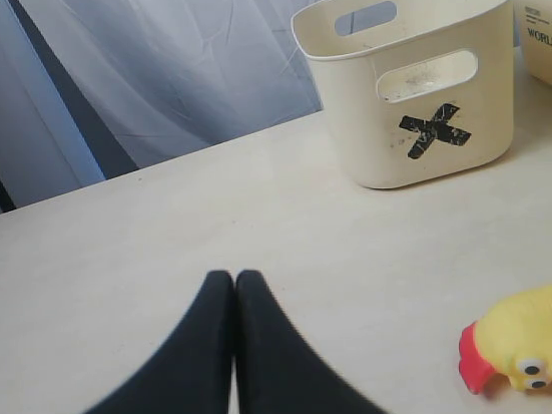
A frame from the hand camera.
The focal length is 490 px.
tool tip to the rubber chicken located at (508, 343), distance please 0.218 m
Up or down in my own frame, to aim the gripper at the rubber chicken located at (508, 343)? down
